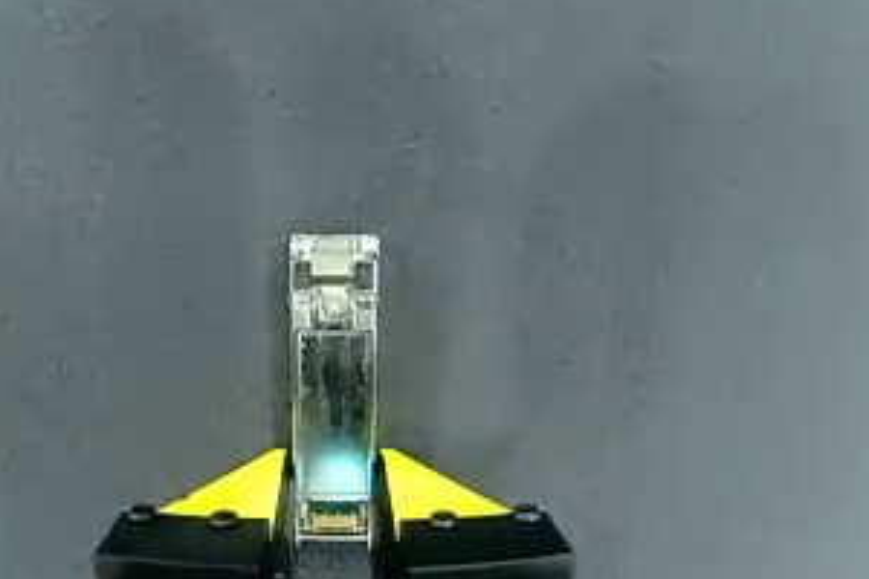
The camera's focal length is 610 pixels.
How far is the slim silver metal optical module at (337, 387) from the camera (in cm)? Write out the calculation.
True size ≈ 1.5 cm
Edges: (291, 387), (375, 387)
Apparent size = 375 − 291 = 84 px
Distance = focal length × true size ÷ apparent size = 610 × 1.5 ÷ 84 = 10.9 cm
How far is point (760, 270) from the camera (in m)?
0.10
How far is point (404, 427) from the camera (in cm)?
10.5
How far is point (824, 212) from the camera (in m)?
0.10
